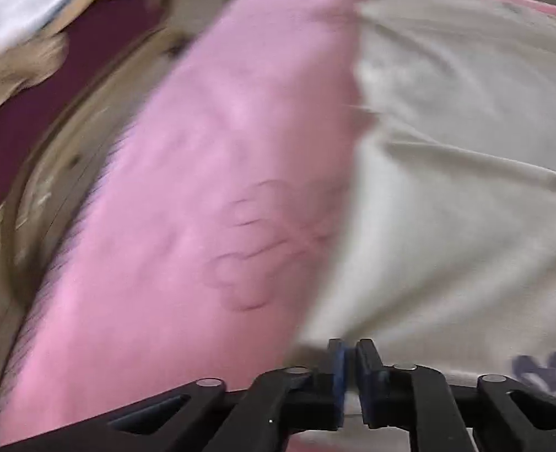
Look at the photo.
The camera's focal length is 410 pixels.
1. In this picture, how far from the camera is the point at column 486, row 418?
around 7.5 cm
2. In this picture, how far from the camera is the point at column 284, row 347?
around 17.4 cm
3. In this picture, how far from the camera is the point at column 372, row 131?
around 24.0 cm
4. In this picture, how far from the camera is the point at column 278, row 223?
around 21.6 cm
